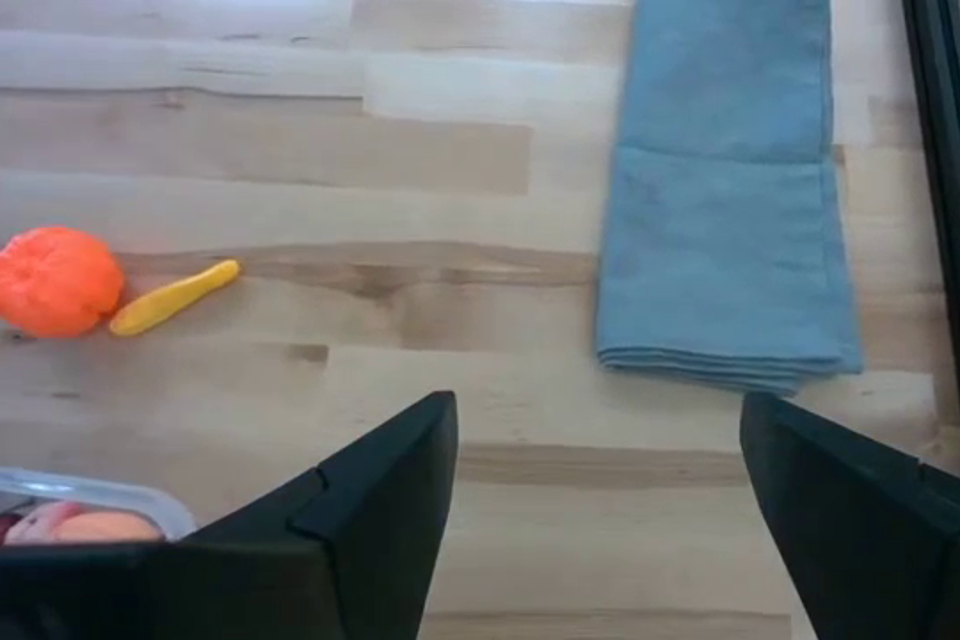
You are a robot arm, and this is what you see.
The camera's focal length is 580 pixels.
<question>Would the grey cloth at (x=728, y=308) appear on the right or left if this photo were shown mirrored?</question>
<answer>Left.</answer>
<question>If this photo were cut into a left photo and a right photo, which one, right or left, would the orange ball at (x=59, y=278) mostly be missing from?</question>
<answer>Right.</answer>
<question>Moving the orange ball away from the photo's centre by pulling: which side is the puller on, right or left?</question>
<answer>Left.</answer>
